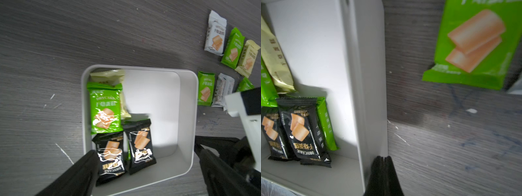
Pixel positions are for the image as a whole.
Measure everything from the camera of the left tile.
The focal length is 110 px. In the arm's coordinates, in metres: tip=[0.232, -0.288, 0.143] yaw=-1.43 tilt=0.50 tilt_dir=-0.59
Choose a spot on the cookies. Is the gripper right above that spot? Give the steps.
Cookies: at (105, 110)
Going straight down, the gripper lands at: (125, 119)
Offset right in the image ≈ -0.032 m
Offset up in the image ≈ 0.022 m
Image right, in the arm's axes = (cos(yaw), sin(yaw)) = (cos(-1.43), sin(-1.43)) = (0.140, -0.990)
Image up, in the arm's axes = (-sin(yaw), cos(yaw)) = (0.990, 0.140)
Move = offset right × image right + offset up × image up = -0.032 × (0.140, -0.990) + 0.022 × (0.990, 0.140) = (0.017, 0.035) m
Goal = tip + move = (0.232, -0.288) + (0.017, 0.035) = (0.249, -0.253) m
Distance to move = √(0.017² + 0.035²) = 0.039 m
Lined up (within 0.02 m)? 0.039 ≥ 0.02, so no
